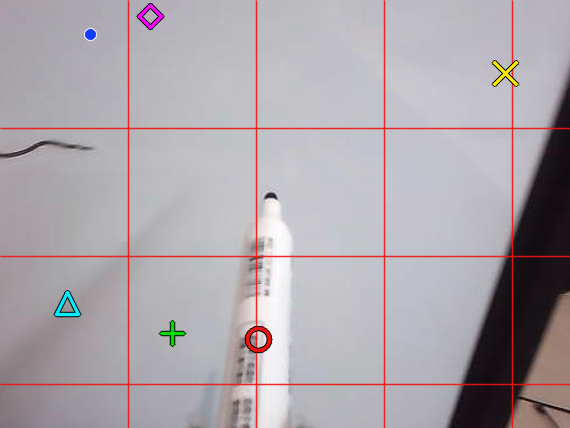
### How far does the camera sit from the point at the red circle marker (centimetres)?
10.5 cm

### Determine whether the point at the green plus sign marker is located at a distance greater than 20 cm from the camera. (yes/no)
Yes

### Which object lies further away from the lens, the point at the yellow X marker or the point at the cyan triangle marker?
The point at the cyan triangle marker

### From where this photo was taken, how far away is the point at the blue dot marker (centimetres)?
28.7 cm

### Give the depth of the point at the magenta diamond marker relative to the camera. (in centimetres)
28.3 cm

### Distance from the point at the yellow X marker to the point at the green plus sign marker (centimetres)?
26.0 cm

